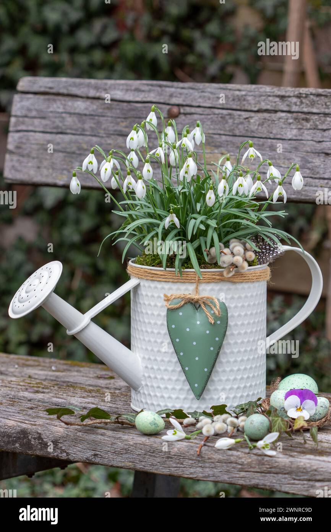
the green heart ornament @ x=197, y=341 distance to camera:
92.4 cm
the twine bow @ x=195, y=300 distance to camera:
92.9 cm
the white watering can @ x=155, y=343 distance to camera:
95.2 cm
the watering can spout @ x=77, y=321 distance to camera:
95.2 cm
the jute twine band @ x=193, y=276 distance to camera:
92.9 cm
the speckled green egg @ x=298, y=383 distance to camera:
95.1 cm
